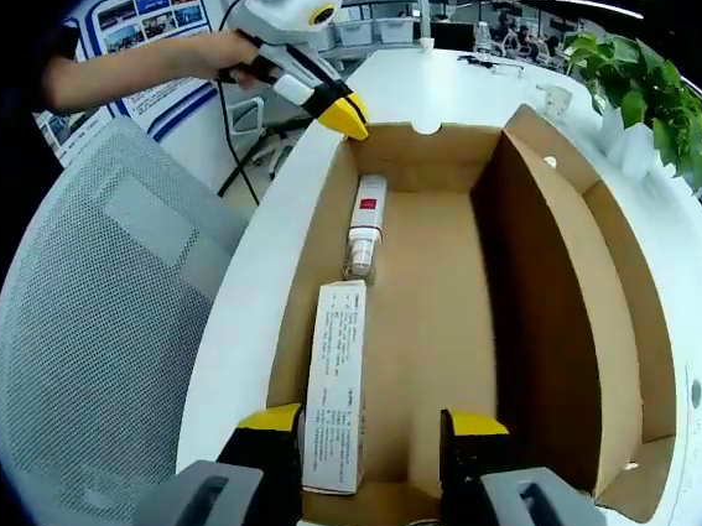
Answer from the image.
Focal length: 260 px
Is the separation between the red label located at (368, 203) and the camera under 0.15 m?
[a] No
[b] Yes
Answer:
[a]
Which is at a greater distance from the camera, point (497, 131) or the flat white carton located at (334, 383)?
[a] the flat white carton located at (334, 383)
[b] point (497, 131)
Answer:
[b]
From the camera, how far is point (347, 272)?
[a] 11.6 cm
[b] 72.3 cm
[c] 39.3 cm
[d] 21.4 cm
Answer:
[d]
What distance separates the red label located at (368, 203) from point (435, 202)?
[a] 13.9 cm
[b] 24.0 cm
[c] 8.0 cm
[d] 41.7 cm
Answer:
[c]
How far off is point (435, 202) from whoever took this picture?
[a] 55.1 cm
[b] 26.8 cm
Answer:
[b]
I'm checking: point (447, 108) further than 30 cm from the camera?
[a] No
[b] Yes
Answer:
[b]
